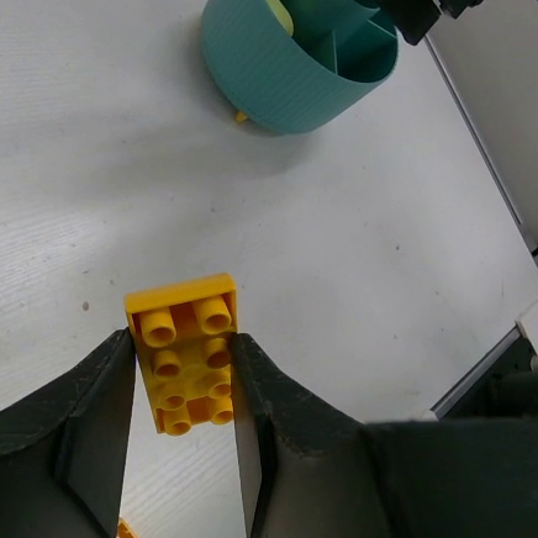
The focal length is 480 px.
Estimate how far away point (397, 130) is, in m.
0.537
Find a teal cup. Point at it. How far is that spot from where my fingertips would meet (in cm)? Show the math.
Where the fingertips would meet: at (180, 342), depth ≈ 14.9 cm
Teal cup: at (277, 79), depth ≈ 35.4 cm
Forward = object depth - fingertip depth = 35.4 - 14.9 = 20.5 cm
Right of the fingertips ≈ 6.3 cm
Down from the fingertips ≈ -17.1 cm
Straight-line distance = √(forward² + right² + down²) = √(20.5² + 6.3² + (-17.1)²) = 27.4 cm
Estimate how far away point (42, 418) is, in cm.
8.2
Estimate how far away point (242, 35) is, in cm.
34.8
